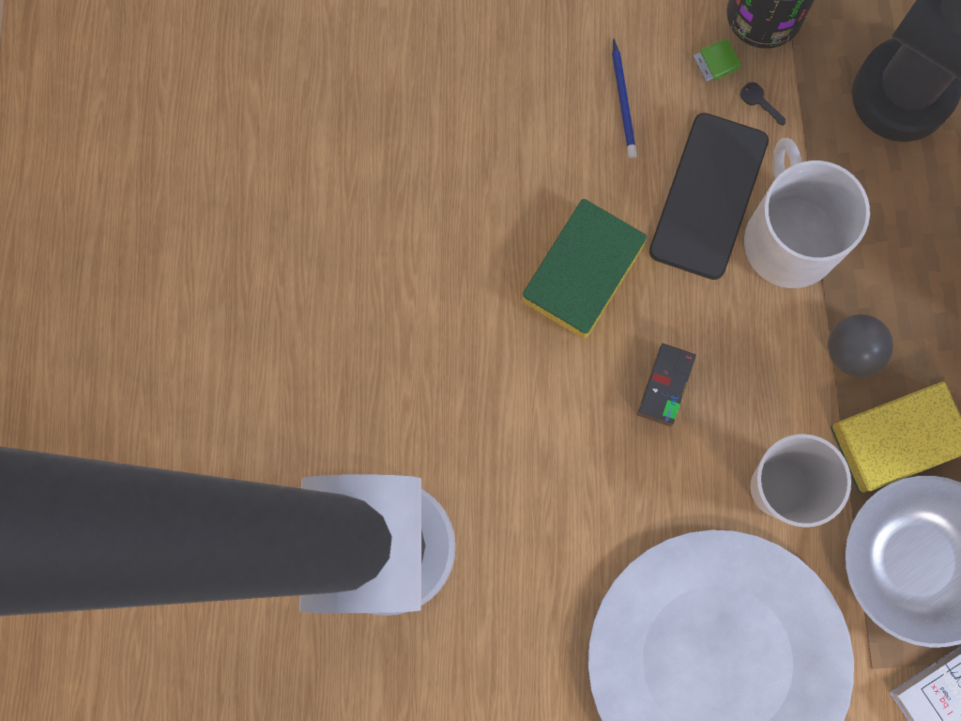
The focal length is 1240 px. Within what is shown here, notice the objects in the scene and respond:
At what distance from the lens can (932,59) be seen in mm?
1024

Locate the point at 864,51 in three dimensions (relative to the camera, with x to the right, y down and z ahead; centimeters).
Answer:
(36.9, -29.7, 118.7)

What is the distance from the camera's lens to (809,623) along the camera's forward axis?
109.6cm

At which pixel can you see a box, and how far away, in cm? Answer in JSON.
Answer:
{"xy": [666, 385], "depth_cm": 111.9}

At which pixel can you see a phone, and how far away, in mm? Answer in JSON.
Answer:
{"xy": [709, 196], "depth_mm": 1165}

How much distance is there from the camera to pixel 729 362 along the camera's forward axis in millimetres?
1147

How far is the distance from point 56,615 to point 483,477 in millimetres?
412

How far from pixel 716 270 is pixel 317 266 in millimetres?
376

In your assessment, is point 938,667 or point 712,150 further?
point 712,150

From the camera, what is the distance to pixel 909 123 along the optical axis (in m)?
1.138

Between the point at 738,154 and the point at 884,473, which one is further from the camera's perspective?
the point at 738,154

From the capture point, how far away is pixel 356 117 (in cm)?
120.1

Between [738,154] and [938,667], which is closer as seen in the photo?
[938,667]

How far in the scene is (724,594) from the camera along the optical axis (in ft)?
3.641

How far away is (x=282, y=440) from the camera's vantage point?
3.785 feet

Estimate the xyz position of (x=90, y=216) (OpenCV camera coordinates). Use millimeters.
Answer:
(-377, -139, 1197)

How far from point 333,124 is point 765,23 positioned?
417mm

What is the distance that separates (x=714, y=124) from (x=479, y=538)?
0.449 metres

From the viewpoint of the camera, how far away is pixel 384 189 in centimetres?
118.9
